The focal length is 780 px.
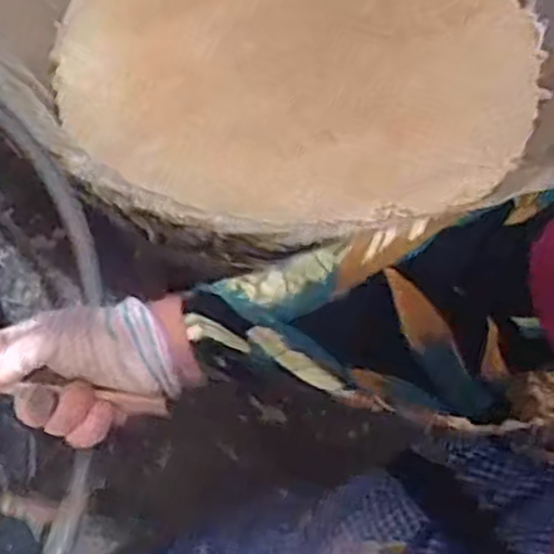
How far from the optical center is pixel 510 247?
1.321 feet

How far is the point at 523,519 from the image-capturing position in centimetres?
48.3

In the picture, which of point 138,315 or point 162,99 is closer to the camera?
point 138,315

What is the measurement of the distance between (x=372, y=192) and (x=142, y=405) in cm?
41.6

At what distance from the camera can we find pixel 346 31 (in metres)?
0.93

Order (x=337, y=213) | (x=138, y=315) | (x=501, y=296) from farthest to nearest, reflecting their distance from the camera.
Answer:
(x=337, y=213) > (x=138, y=315) > (x=501, y=296)

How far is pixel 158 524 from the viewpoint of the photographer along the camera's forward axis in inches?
40.05

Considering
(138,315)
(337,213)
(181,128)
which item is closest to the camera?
(138,315)

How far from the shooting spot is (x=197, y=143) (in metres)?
0.88

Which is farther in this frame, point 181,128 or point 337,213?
point 181,128

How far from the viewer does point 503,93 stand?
907 mm

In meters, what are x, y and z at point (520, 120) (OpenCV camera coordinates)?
(0.273, -0.176, 0.895)

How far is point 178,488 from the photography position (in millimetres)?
1044

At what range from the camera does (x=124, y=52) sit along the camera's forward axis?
949 mm

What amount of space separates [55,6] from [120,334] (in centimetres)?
71.4

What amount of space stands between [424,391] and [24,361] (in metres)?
0.24

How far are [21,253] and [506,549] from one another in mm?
961

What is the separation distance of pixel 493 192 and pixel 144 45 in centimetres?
45.7

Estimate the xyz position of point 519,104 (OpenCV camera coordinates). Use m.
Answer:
(0.275, -0.197, 0.903)

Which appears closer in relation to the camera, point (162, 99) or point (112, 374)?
point (112, 374)

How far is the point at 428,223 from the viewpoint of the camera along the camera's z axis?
1.447 ft

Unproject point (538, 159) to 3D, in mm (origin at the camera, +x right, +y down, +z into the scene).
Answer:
(278, -126, 853)

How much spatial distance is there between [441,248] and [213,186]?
0.46 meters
